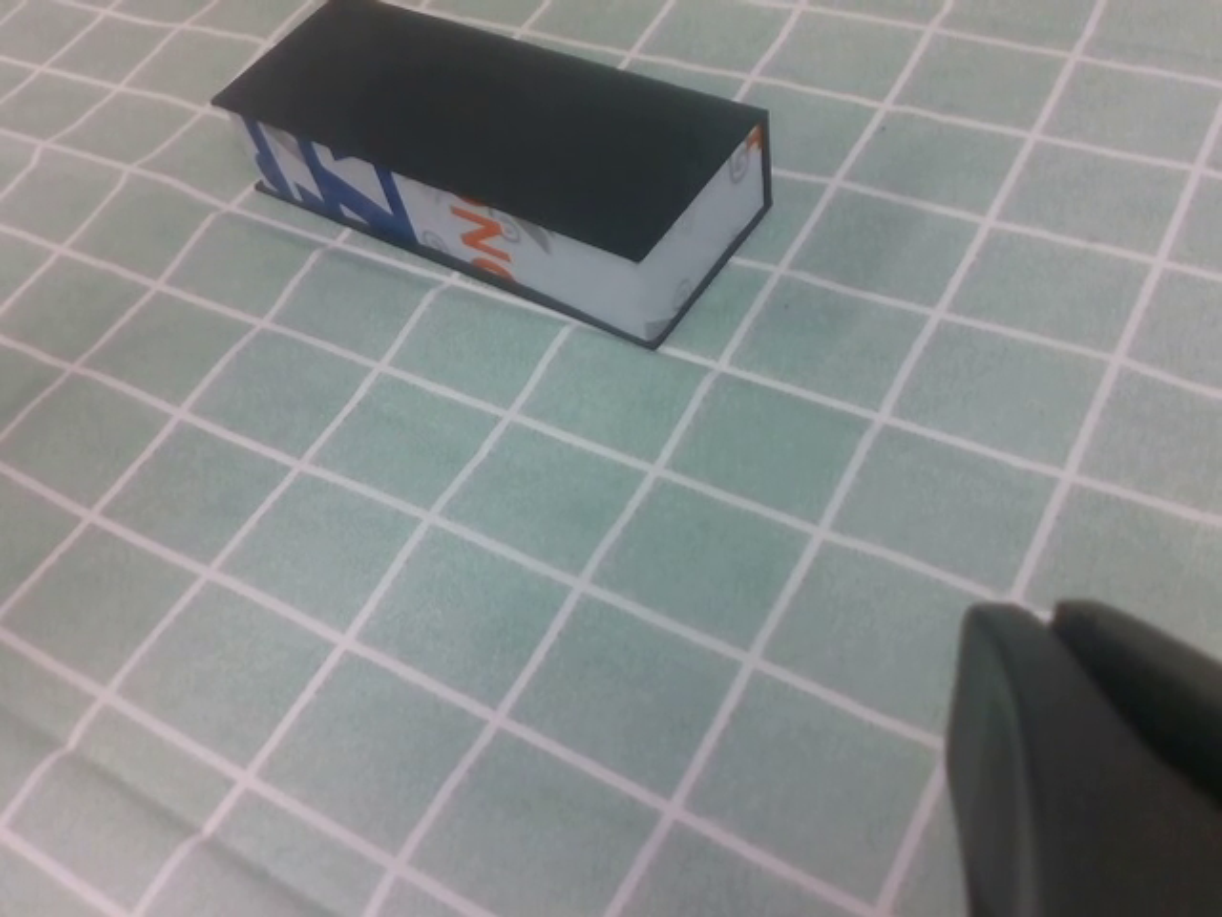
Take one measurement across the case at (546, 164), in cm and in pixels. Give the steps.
Real span ≈ 17.7 cm
Edges: (267, 52), (741, 243)
Span in pixels = √((741 - 267)² + (243 - 52)²) = 511 px
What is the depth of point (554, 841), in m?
0.266
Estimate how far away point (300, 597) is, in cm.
31.6
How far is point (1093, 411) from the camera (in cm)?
30.9
